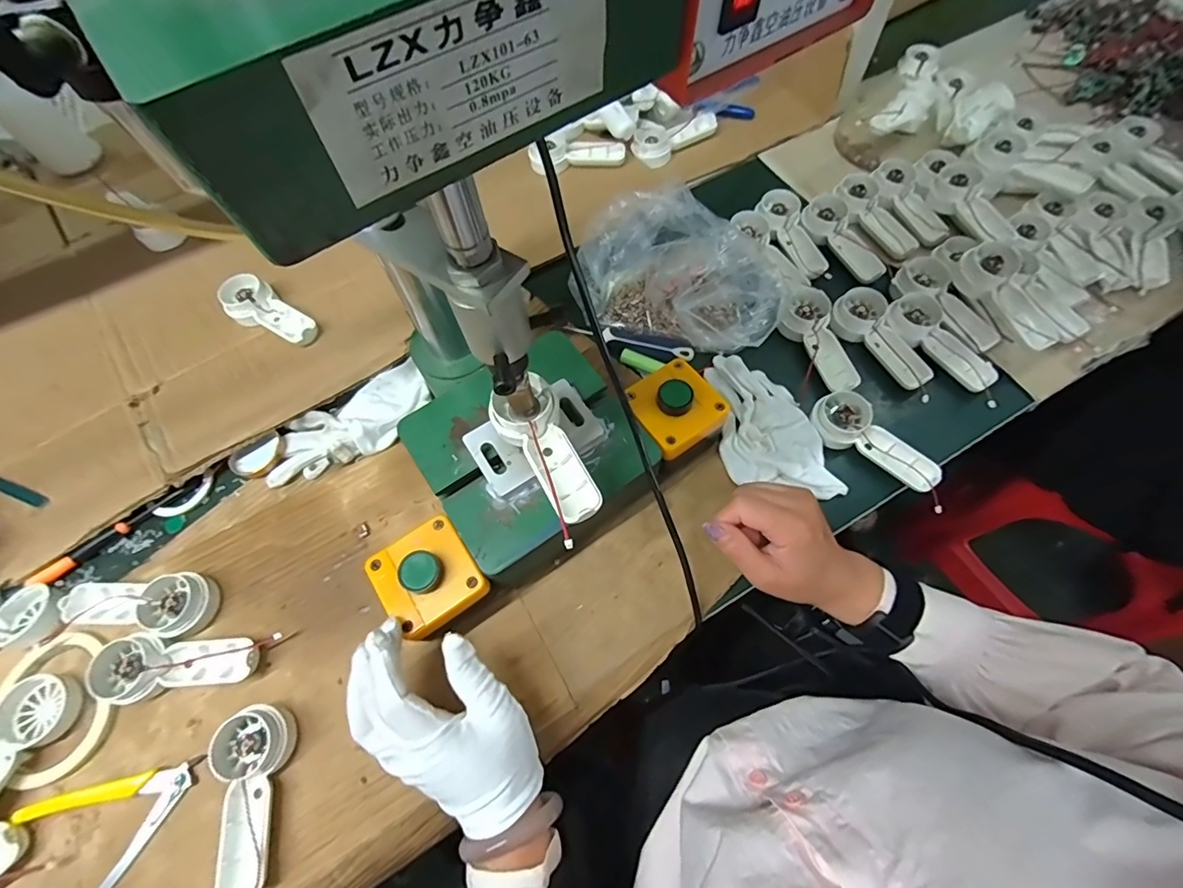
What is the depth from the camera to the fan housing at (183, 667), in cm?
37.4
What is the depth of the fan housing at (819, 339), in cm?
46.9
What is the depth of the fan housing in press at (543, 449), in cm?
33.4
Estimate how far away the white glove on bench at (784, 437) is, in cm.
44.5
